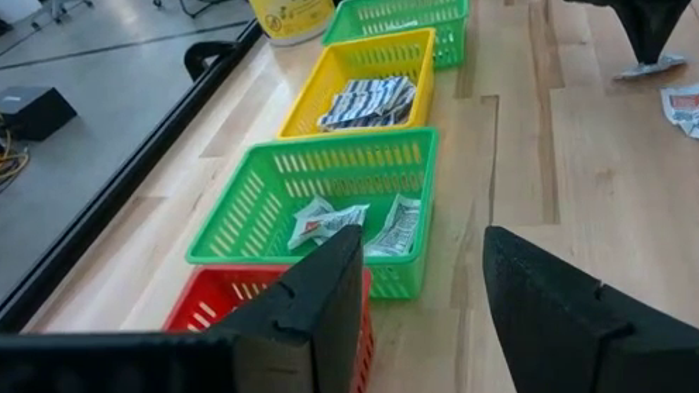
<question>Gripper needs to go left or right to reach the thin white packet at (684,99)? Answer in a sentence.</question>
<answer>That's right.</answer>
<question>In the wrist cam view, is the yellow bin at (396,54) up or down from where the gripper points, and by how much? Answer in a sentence.</question>
<answer>You need 4 millimetres up.</answer>
<question>If I'm looking through this camera, how far away is the thin white packet at (684,99)? Tell me briefly.</question>
<answer>Close to 350 millimetres.</answer>
<question>How far must I push the gripper forward so the fingertips line up with the yellow bin at (396,54)? Tell me briefly.</question>
<answer>368 millimetres or so.</answer>
